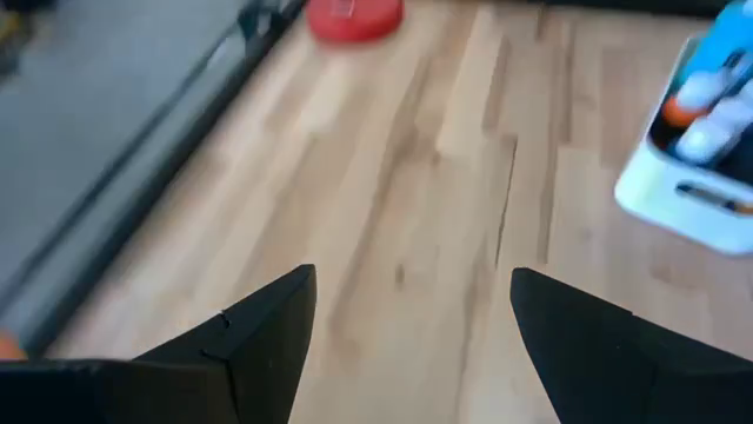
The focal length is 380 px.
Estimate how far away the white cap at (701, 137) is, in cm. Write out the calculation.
Physical size ≈ 3.0 cm
Endpoints: (690, 126), (718, 154)
Size in pixels = √((718 − 690)² + (154 − 126)²) = 40 px
Depth = focal length × physical size ÷ size in pixels = 380 × 3.0 ÷ 40 = 28.5 cm
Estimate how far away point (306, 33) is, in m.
0.571
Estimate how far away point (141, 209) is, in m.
0.403
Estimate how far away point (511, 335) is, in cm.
31.9
